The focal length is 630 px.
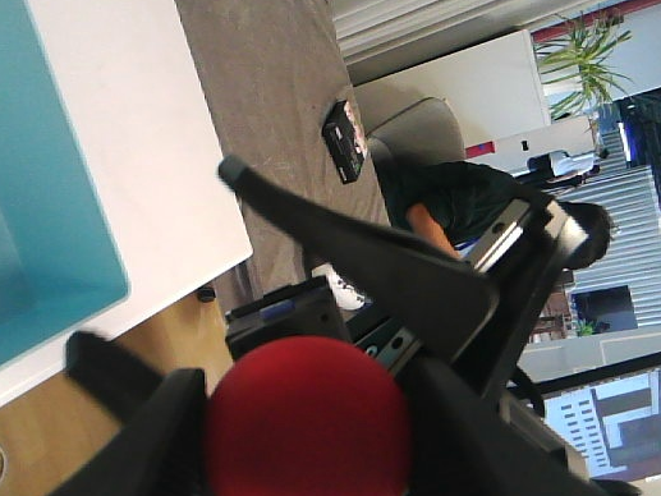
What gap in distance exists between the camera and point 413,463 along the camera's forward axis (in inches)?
4.34

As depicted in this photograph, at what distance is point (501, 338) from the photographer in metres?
0.173

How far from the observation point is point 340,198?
4.670 ft

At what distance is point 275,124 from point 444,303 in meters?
1.042

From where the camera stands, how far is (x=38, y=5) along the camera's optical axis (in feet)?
2.140

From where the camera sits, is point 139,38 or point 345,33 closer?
point 139,38

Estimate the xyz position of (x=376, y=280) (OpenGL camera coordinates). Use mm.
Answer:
(12, -9, -170)

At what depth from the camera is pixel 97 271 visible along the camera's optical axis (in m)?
0.542

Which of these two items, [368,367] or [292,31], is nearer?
[368,367]

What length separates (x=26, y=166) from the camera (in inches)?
21.08

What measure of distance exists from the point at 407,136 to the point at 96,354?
2284 millimetres

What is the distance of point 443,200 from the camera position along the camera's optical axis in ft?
7.710

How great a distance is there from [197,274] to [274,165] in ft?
1.200

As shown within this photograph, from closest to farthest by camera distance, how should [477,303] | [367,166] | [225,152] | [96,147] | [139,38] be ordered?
[477,303], [96,147], [139,38], [225,152], [367,166]

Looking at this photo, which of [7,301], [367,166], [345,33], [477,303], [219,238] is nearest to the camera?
[477,303]

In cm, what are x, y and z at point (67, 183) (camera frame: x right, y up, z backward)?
(-22.3, 5.5, -52.9)

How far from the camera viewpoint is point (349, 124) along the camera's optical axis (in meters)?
1.512

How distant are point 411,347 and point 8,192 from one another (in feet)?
1.618

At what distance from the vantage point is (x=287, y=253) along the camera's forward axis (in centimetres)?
109.5

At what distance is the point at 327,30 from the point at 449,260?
5.069 feet

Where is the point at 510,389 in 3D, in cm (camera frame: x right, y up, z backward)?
(5.3, -4.2, -18.8)

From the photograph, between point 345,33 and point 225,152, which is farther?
point 345,33

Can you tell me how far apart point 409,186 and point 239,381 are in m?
2.299
